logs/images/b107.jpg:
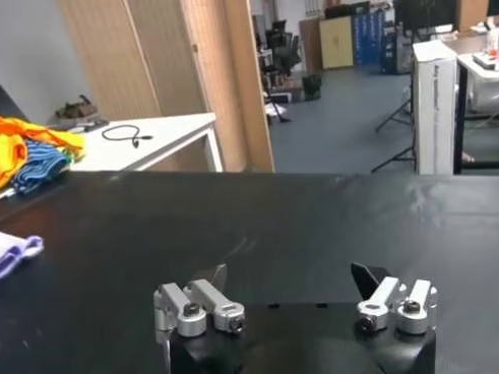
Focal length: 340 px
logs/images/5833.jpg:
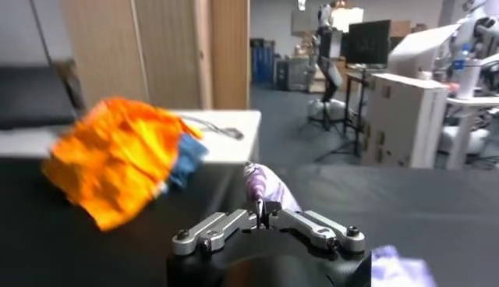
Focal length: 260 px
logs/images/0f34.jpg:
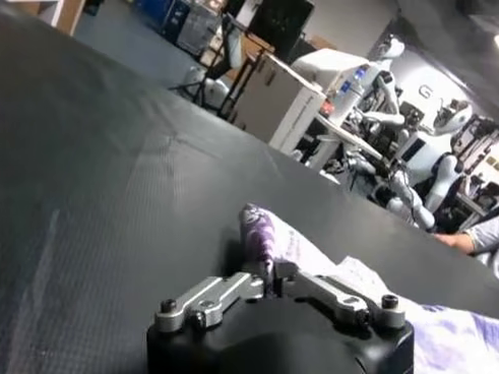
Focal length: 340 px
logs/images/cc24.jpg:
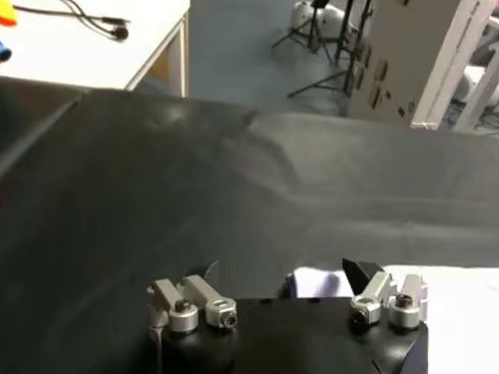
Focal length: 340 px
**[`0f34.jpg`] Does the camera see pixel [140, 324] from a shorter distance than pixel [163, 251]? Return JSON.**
{"value": true}

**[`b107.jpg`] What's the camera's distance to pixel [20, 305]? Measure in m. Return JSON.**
{"value_m": 0.443}

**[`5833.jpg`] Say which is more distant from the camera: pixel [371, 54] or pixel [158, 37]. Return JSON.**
{"value": "pixel [371, 54]"}

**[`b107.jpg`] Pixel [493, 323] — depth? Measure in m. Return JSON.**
{"value_m": 0.270}

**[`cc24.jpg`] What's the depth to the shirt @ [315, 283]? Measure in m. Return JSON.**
{"value_m": 0.245}

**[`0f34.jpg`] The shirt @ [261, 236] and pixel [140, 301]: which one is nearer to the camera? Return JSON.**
{"value": "pixel [140, 301]"}

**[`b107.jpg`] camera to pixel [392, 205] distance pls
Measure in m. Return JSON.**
{"value_m": 0.471}

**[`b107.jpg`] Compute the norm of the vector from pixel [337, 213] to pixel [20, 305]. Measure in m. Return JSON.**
{"value_m": 0.436}

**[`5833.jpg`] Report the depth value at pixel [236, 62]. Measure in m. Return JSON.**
{"value_m": 2.030}

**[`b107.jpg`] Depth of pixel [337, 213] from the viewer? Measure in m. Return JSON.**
{"value_m": 0.482}

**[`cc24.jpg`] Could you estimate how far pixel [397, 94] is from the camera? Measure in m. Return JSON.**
{"value_m": 1.288}

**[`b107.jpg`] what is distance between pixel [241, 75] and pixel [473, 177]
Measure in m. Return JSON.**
{"value_m": 2.043}

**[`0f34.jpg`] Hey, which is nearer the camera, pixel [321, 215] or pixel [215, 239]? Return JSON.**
{"value": "pixel [215, 239]"}

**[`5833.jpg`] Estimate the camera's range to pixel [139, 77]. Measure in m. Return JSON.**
{"value_m": 1.863}

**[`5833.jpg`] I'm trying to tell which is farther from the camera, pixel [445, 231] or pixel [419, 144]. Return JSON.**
{"value": "pixel [419, 144]"}

